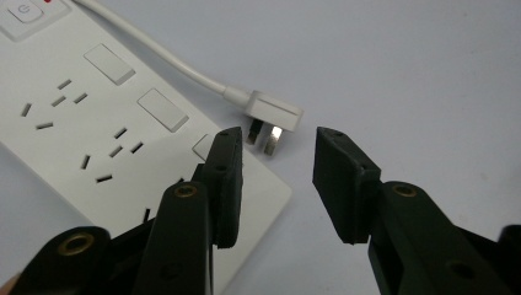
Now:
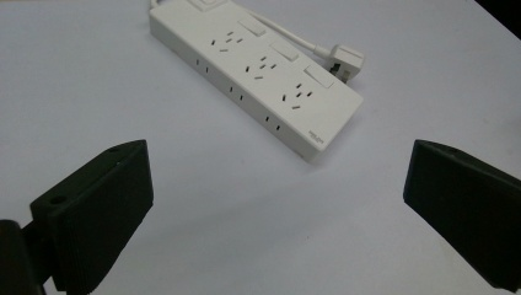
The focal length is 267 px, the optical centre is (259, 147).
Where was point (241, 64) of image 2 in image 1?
[75, 153]
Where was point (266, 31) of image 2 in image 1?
[134, 70]
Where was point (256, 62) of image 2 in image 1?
[105, 143]
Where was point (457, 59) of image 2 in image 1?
[460, 70]
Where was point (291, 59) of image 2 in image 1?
[173, 128]
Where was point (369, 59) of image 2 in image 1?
[324, 87]
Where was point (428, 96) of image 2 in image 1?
[406, 146]
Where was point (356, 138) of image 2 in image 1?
[282, 243]
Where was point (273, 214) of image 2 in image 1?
out of view
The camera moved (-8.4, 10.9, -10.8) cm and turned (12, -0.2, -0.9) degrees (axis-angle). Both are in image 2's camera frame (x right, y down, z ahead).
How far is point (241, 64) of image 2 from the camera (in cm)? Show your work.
Match in image 1: (75, 153)
Lens distortion: small
Corrected for the turn = (75, 153) rotated by (-12, 0.2, 0.9) degrees = (71, 207)
Parallax in x = 71 - 241 = -170 px
Pixels from centre = 71 - 259 = -188 px
Depth = (focal length * move right - pixels from centre * move ahead) / parallax = (267 * (-8.4) - (-188) * (-10.8)) / (-170) = (-2242.8 - 2030.4) / (-170) = -4273.2 / (-170) = 25.1 cm
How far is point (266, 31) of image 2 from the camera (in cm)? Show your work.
Match in image 1: (134, 70)
Lens distortion: small
Corrected for the turn = (134, 70) rotated by (-12, 0.2, 0.9) degrees = (141, 126)
Parallax in x = 141 - 266 = -125 px
Pixels from centre = 141 - 259 = -118 px
Depth = (focal length * move right - pixels from centre * move ahead) / parallax = (267 * (-8.4) - (-118) * (-10.8)) / (-125) = (-2242.8 - 1274.4) / (-125) = -3517.2 / (-125) = 28.1 cm
